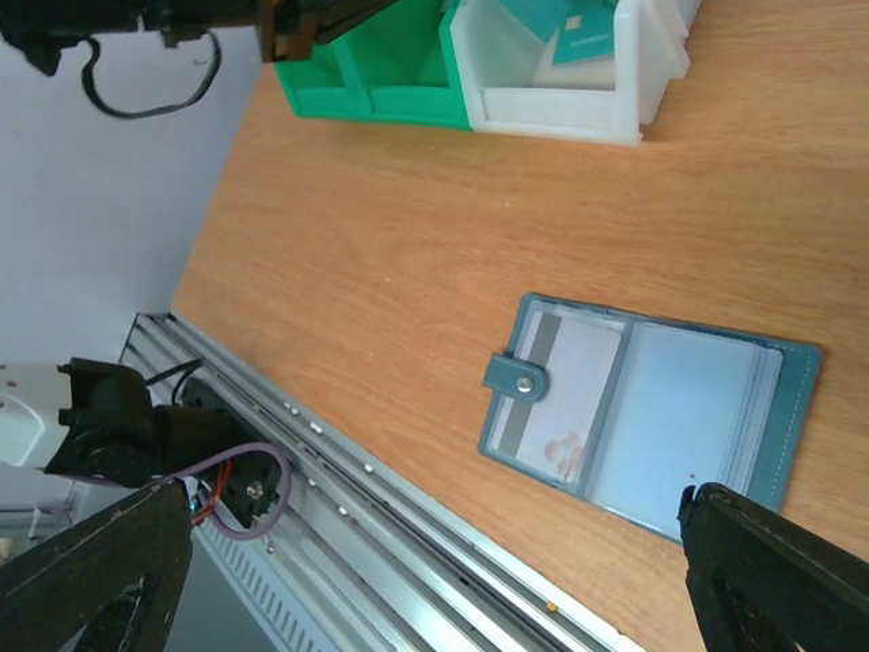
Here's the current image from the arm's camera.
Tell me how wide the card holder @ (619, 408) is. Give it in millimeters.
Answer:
~98 millimeters
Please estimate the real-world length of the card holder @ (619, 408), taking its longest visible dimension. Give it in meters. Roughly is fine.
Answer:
~0.15 meters
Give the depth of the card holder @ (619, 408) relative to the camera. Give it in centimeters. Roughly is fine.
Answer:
~27 centimeters
